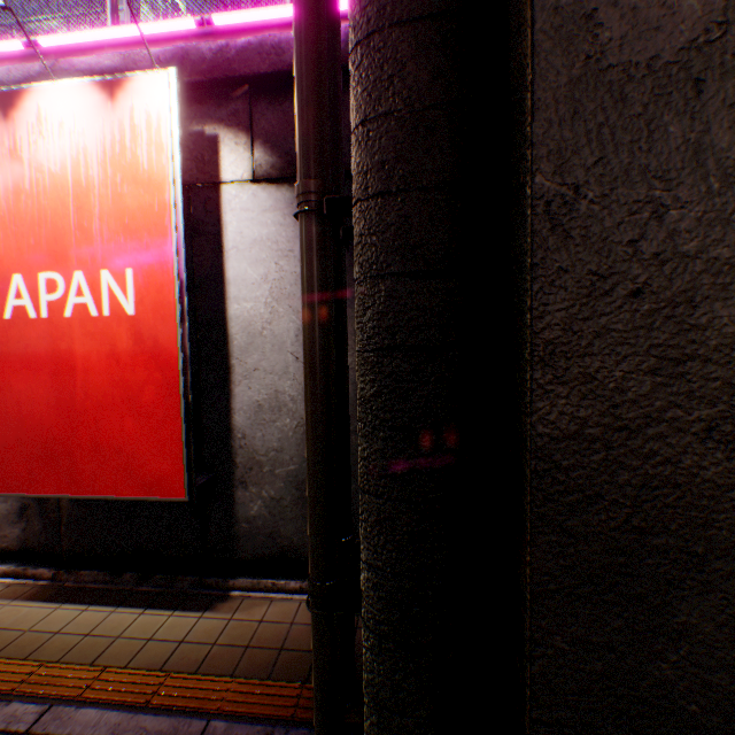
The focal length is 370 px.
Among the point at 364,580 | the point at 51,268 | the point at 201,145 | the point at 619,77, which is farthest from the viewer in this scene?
the point at 201,145

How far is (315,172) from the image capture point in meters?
2.22

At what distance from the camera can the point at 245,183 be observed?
429 cm

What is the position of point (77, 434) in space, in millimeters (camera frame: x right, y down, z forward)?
(-3135, 726, 3973)

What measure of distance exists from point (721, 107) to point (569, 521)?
1.63 metres

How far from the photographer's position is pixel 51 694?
123 inches

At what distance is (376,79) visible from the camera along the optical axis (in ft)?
6.14

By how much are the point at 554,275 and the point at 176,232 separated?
366 centimetres

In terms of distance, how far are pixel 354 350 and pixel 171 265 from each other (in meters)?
2.09

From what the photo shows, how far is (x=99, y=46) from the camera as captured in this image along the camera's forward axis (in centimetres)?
473

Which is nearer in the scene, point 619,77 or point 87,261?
point 619,77

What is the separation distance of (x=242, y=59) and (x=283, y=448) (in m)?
4.38

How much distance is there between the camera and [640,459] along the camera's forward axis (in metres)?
1.43

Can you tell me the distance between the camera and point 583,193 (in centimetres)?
140

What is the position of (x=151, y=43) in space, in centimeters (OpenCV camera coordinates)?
(-274, -411, 465)

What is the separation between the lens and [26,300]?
395 centimetres

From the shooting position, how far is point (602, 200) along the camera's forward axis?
1.39m

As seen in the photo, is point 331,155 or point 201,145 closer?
point 331,155

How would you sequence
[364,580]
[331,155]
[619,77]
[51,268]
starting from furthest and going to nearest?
1. [51,268]
2. [331,155]
3. [364,580]
4. [619,77]

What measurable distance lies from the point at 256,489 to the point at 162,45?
570 centimetres

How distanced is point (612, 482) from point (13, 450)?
18.3 feet

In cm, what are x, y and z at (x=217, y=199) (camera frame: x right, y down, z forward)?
(-176, -198, 432)

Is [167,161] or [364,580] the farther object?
[167,161]
